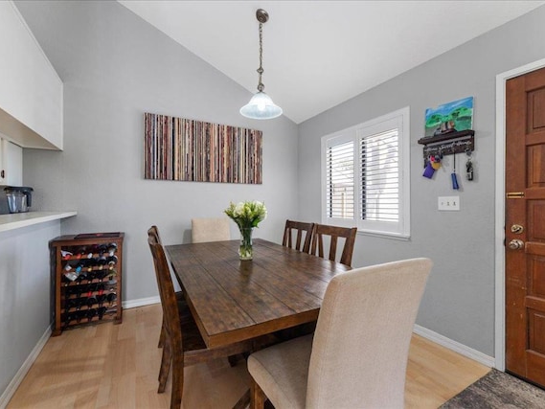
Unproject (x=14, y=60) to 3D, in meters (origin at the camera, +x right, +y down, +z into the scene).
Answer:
(-1.59, -0.89, 1.55)

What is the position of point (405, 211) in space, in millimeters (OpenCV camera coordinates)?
(1248, 62, 2327)

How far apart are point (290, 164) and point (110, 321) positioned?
2.91 metres

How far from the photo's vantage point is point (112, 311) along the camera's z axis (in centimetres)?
246

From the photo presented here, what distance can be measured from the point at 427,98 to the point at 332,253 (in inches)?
62.2

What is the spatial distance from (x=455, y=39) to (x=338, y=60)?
0.97 m

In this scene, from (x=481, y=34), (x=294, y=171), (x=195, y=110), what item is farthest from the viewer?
(x=294, y=171)

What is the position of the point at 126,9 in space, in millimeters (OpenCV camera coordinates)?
(-1602, -2154, 2748)

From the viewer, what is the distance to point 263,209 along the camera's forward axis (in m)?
1.74

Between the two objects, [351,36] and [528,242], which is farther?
[351,36]

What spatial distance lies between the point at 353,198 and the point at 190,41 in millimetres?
2669

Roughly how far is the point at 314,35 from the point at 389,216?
1.89 m

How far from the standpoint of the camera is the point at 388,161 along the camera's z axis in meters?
2.51

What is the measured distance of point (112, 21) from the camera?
269 centimetres

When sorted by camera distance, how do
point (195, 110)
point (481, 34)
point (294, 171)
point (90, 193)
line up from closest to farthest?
point (481, 34)
point (90, 193)
point (195, 110)
point (294, 171)

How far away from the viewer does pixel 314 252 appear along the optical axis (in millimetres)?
2099

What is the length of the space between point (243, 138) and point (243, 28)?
1.23 m

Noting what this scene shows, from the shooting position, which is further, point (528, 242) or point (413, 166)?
point (413, 166)

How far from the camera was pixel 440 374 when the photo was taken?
171 cm

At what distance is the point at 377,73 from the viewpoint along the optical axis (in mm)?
2452

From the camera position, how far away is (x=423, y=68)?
218cm

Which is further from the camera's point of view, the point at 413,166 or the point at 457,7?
the point at 413,166

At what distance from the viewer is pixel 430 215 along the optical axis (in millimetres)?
2127
